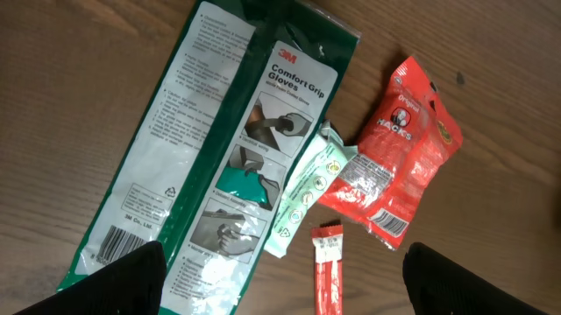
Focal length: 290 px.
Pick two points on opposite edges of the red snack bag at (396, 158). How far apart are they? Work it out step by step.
Actual size ≈ 15.3 cm
Opposite edges: (358, 220), (437, 93)
Size in the image = √((437 − 358)² + (220 − 93)²) = 150 px
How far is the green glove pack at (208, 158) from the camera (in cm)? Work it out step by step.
Actual size ≈ 12.7 cm
Opposite edges: (139, 125), (281, 193)
Size in the image = √((281 − 139)² + (193 − 125)²) = 157 px
Distance = focal length × actual size / size in the image = 290 × 12.7 / 157 = 23.5 cm
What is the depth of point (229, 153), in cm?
22.9
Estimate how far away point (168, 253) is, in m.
0.225
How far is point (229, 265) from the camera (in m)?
0.231
